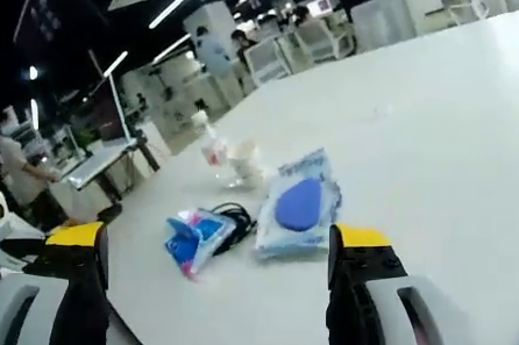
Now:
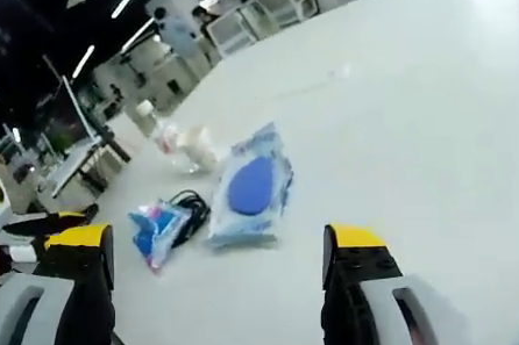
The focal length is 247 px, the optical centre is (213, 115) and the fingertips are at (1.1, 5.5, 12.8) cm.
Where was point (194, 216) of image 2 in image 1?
[240, 227]
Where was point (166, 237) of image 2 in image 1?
[210, 244]
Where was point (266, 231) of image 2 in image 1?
[320, 244]
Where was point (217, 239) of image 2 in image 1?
[266, 250]
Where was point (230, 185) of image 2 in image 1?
[279, 201]
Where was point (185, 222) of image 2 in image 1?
[231, 232]
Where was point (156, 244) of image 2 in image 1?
[199, 250]
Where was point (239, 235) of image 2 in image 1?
[292, 247]
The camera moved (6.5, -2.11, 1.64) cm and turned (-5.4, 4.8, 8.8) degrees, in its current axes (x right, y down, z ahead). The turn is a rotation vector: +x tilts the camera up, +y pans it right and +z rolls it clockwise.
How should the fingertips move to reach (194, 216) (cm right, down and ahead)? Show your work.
In image 1: (240, 227)
Lens distortion: too large to triangulate
Estimated depth ≈ 36.0 cm
Right of the camera ≈ -2.9 cm
Down from the camera ≈ 15.7 cm
From the fingertips = (right, down, depth) − fingertips = (-2.9, 15.7, 36.0) − (1.1, 5.5, 12.8) = (-4.0, 10.2, 23.2) cm
Between the fingers? no
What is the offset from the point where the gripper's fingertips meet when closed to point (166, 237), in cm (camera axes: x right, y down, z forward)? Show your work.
In image 1: (210, 244)
Lens distortion: too large to triangulate
Estimated depth ≈ 32.7 cm
Right of the camera ≈ -6.9 cm
Down from the camera ≈ 18.0 cm
From the fingertips = (right, down, depth) − fingertips = (-6.9, 18.0, 32.7) − (1.1, 5.5, 12.8) = (-8.0, 12.5, 19.9) cm
Between the fingers? no
